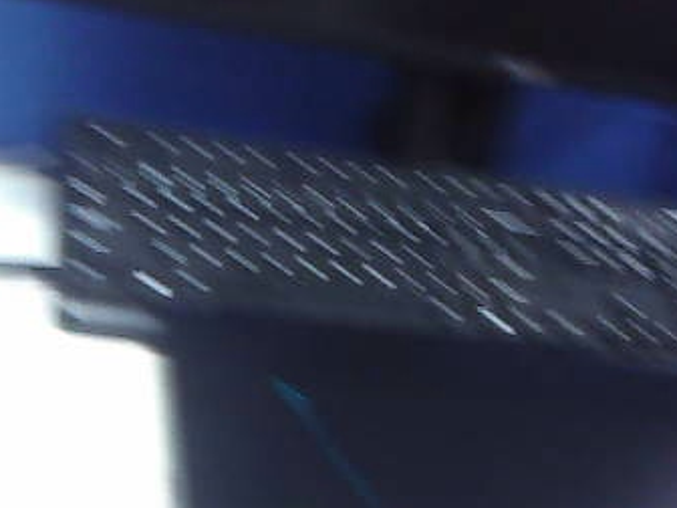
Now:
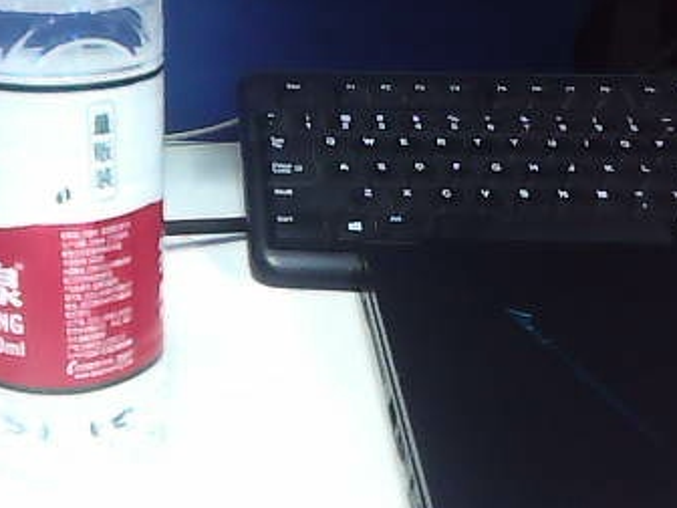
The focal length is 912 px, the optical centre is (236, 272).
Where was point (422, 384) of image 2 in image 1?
[200, 461]
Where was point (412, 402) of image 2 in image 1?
[188, 480]
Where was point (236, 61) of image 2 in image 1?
[64, 103]
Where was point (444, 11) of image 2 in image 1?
[271, 81]
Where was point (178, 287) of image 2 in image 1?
out of view
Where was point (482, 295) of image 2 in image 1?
[272, 371]
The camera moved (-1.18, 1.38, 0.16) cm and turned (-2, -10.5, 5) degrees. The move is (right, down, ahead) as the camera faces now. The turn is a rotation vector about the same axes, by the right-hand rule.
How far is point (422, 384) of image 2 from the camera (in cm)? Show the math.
Match in image 1: (200, 461)
Lens distortion: small
With the camera's turn undone = (200, 461) rotated by (2, 10.5, -5) degrees = (383, 425)
Disparity in y = 425 - 384 = 41 px
Pixels from centre = 425 - 272 = 153 px
Depth = (focal length · move down - pixels from centre · move ahead) / disparity = (912 · 1.38 - 153 · 0.16) / 41 = (1258.56 - 24.48) / 41 = 1234.08 / 41 = 30.1 cm
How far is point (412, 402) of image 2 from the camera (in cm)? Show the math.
Match in image 1: (188, 480)
Lens distortion: small
With the camera's turn undone = (188, 480) rotated by (2, 10.5, -5) degrees = (372, 444)
Disparity in y = 444 - 402 = 42 px
Pixels from centre = 444 - 272 = 172 px
Depth = (focal length · move down - pixels from centre · move ahead) / disparity = (912 · 1.38 - 172 · 0.16) / 42 = (1258.56 - 27.52) / 42 = 1231.04 / 42 = 29.3 cm
